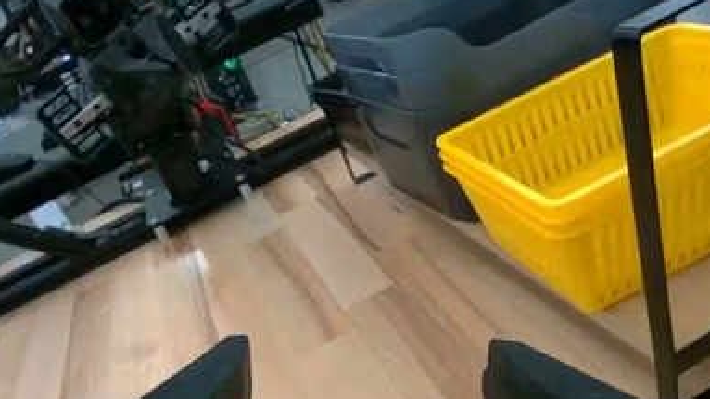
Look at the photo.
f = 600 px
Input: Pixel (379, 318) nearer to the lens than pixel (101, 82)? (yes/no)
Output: Yes.
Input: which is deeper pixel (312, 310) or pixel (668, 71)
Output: pixel (312, 310)
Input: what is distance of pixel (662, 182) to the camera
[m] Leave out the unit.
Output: 0.260
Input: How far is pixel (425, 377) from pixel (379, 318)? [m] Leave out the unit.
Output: 0.069
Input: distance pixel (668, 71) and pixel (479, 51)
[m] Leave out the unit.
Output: 0.110
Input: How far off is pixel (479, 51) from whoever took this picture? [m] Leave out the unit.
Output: 0.347
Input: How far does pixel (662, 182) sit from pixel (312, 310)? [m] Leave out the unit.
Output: 0.250
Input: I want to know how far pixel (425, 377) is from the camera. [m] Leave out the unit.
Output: 0.335
